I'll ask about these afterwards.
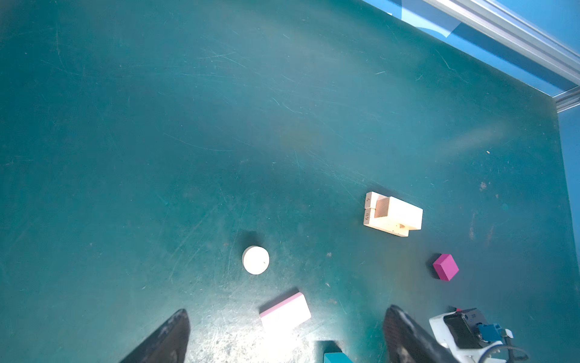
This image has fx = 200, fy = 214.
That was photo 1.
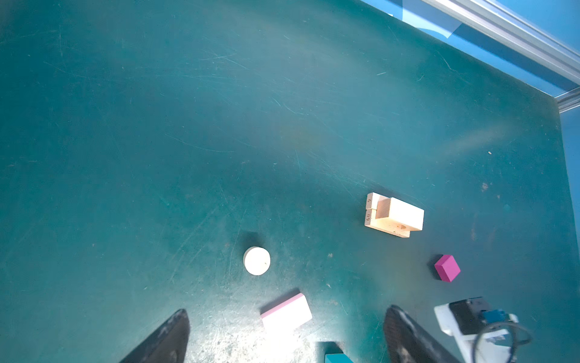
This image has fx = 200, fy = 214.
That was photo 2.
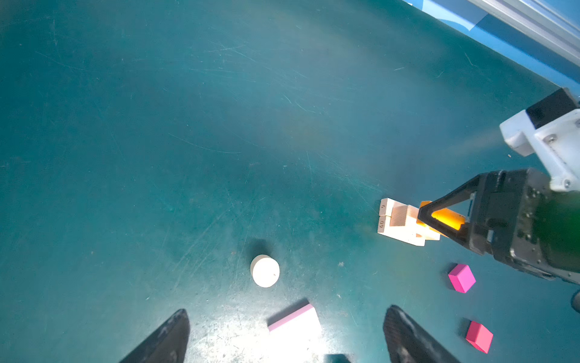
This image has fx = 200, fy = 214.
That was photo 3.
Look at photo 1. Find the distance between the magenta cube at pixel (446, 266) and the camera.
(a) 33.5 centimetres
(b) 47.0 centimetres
(a) 33.5 centimetres
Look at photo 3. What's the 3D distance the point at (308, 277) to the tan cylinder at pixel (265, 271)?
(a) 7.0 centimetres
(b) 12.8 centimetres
(a) 7.0 centimetres
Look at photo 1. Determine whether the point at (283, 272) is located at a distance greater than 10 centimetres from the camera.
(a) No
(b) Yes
(b) Yes
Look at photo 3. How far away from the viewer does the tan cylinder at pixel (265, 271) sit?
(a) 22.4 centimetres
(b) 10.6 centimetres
(a) 22.4 centimetres
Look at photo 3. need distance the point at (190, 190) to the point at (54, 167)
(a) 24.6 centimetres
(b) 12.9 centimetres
(b) 12.9 centimetres
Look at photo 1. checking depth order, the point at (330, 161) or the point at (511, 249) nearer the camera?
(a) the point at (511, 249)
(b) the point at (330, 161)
(b) the point at (330, 161)
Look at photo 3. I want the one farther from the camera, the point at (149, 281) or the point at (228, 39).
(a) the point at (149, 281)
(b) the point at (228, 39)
(b) the point at (228, 39)
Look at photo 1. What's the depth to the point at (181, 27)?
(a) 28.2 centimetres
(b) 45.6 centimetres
(a) 28.2 centimetres
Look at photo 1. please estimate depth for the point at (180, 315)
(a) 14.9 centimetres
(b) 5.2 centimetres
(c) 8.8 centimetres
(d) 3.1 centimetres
(c) 8.8 centimetres
